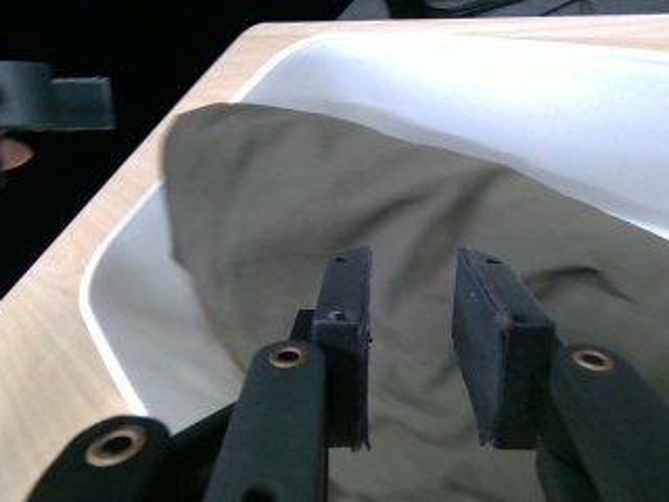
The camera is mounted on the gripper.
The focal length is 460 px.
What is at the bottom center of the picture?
a black two-jaw gripper
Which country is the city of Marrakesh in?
Morocco
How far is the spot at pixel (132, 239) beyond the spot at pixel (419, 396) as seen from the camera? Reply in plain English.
It's 0.090 metres deeper.
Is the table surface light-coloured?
yes, it is
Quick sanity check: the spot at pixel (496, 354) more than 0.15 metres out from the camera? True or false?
False
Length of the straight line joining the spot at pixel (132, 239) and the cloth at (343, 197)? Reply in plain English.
Roughly 0.124 metres in a straight line.
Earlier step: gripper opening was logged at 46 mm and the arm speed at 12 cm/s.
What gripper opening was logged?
46 mm
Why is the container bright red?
The container isn't red; it's white.
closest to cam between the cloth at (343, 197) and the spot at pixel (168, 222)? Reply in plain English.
The cloth at (343, 197), by the look of it.
